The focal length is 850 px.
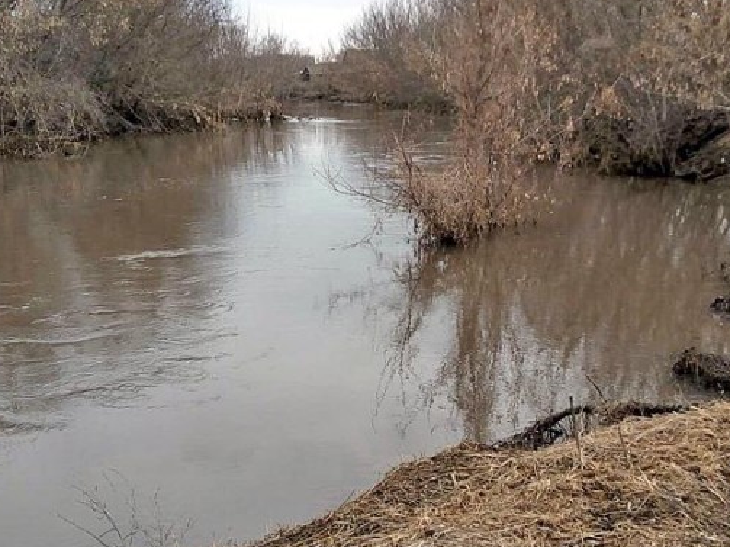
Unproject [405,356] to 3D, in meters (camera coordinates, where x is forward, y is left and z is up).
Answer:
(7.54, -0.36, -0.73)

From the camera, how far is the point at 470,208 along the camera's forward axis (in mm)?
11466

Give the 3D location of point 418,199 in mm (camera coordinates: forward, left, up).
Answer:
(11290, -711, 983)

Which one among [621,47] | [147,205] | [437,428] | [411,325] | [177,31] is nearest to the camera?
[437,428]

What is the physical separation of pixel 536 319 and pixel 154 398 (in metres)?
3.95

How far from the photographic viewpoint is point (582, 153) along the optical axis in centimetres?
1918

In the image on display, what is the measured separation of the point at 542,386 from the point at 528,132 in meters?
6.30

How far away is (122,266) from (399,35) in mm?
35041

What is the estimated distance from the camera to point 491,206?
1183cm

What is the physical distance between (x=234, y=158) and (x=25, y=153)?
214 inches

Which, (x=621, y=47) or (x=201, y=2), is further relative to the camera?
(x=201, y=2)

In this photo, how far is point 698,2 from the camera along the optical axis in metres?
16.1

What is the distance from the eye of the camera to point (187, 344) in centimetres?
764

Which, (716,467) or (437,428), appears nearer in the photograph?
(716,467)

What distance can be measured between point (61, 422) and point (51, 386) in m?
0.71

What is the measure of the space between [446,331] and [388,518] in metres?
4.44

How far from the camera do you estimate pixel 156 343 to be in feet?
25.1

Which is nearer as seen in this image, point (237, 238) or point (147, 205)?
point (237, 238)

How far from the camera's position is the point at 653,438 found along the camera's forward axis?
14.5 ft

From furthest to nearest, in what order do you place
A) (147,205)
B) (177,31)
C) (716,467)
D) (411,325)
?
(177,31) > (147,205) > (411,325) > (716,467)

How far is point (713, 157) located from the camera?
17609 mm

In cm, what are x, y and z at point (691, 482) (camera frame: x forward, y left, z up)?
(369, -140, -90)

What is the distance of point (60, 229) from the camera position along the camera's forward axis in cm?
1272
